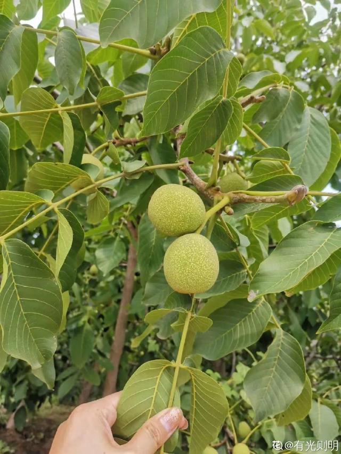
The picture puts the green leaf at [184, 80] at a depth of 0.430 meters.
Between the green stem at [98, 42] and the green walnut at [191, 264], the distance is 0.227 meters.
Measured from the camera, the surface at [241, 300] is 0.521 meters away.
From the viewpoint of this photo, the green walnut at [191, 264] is 0.461 meters away.
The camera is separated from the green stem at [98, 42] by 0.533 meters.
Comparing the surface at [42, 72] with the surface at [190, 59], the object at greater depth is the surface at [42, 72].
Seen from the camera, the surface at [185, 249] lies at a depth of 0.465 meters.
